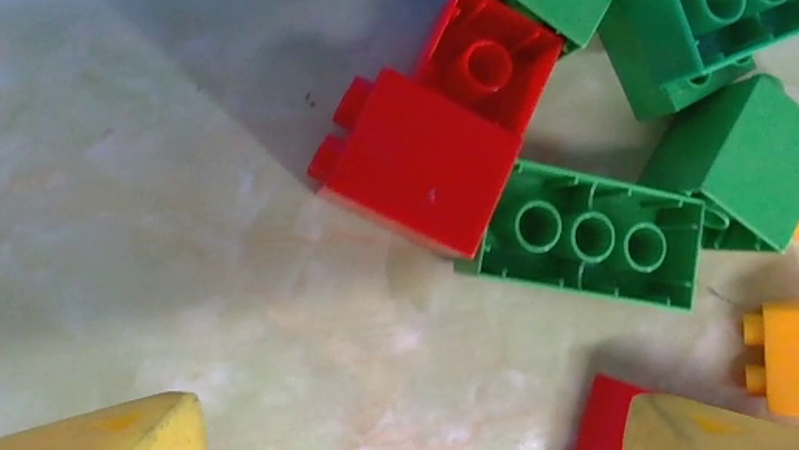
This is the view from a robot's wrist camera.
Moving left or right — which one takes the gripper away from the green lego at pixel (x=567, y=230)?
=> left
Horizontally, is the green brick at pixel (x=711, y=0) to the left or right of the gripper in the frame?
=> right
Using the green brick at pixel (x=711, y=0) as the anchor, which vertical direction in the image is the green lego at pixel (x=567, y=230)? Answer up or down.
=> down
